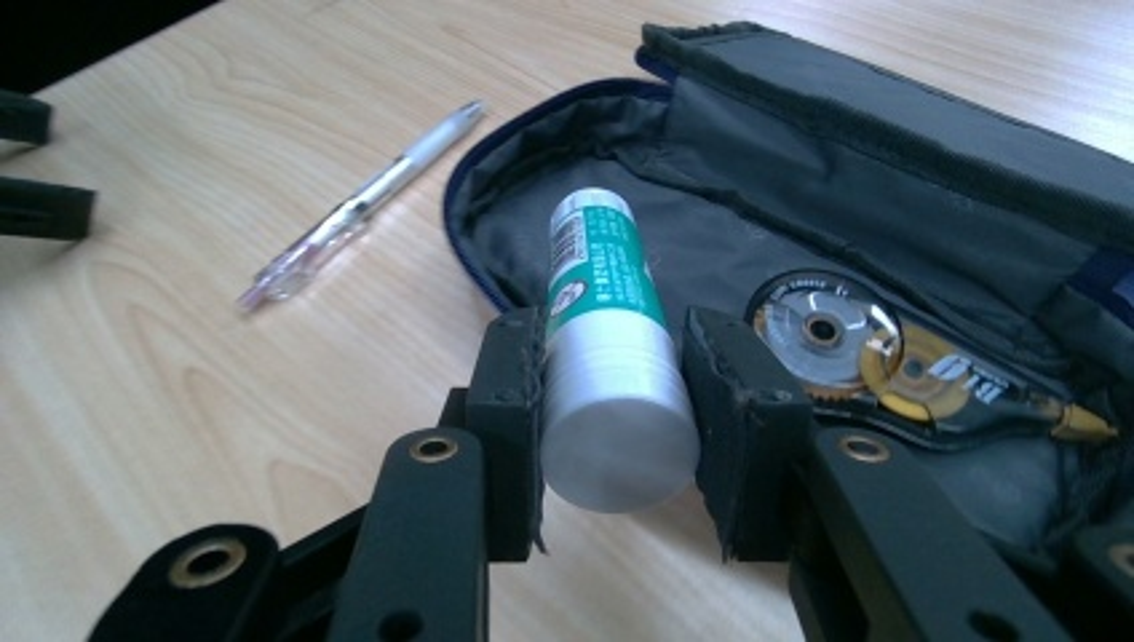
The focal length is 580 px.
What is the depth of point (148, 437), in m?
0.205
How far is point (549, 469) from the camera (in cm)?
8.4
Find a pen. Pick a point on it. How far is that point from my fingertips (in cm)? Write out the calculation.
Where the fingertips would meet: at (611, 354), depth ≈ 11.2 cm
Pen: at (290, 274), depth ≈ 23.4 cm
Ahead = object depth − fingertip depth = 23.4 − 11.2 = 12.2 cm
Right of the fingertips ≈ -12.0 cm
Down from the fingertips ≈ -2.5 cm
Total distance = √(ahead² + right² + down²) = √(12.2² + (-12.0)² + (-2.5)²) = 17.3 cm
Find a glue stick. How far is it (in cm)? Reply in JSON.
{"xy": [619, 448], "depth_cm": 8.2}
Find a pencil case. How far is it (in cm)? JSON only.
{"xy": [798, 167], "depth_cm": 21.4}
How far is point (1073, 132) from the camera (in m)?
0.252
